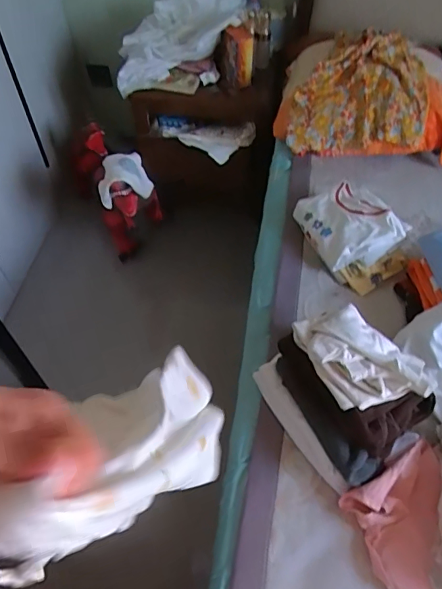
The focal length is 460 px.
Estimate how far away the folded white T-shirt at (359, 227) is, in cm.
100.9
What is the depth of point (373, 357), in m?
0.710
